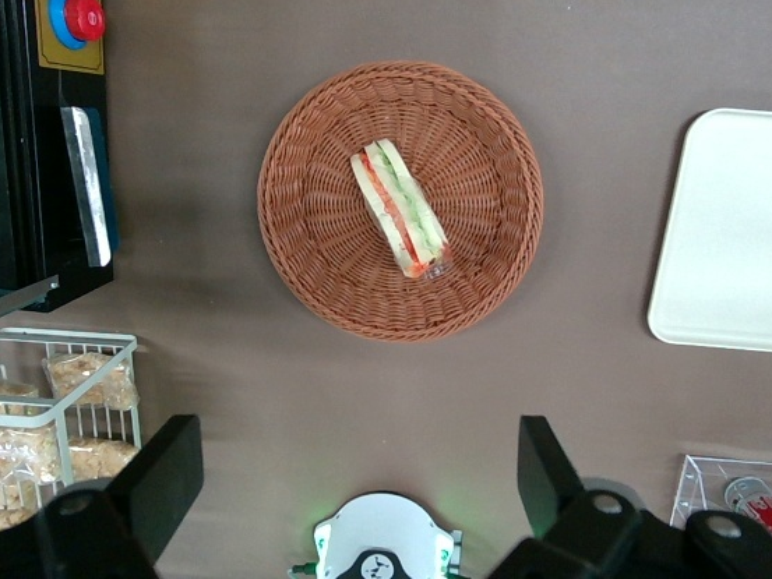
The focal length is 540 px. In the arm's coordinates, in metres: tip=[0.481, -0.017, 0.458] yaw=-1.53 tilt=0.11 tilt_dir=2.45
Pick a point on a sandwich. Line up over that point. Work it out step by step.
Sandwich: at (397, 207)
Spot straight below the gripper: (417, 213)
Gap right in the picture: about -0.020 m
Gap up in the picture: about 0.004 m
Picture right, in the arm's axes = (cos(yaw), sin(yaw)) = (cos(-1.53), sin(-1.53)) = (0.041, -0.999)
Picture up, in the arm's axes = (-sin(yaw), cos(yaw)) = (0.999, 0.041)
Move = gap right * picture right + gap up * picture up = -0.020 * (0.041, -0.999) + 0.004 * (0.999, 0.041) = (0.003, 0.020) m
Goal = tip + move = (0.481, -0.017) + (0.003, 0.020) = (0.484, 0.003) m
Length of the move = sqrt(0.003^2 + 0.020^2) = 0.02022 m
Lined up before moving (within 0.02 m)? 0.02022 >= 0.02, so no
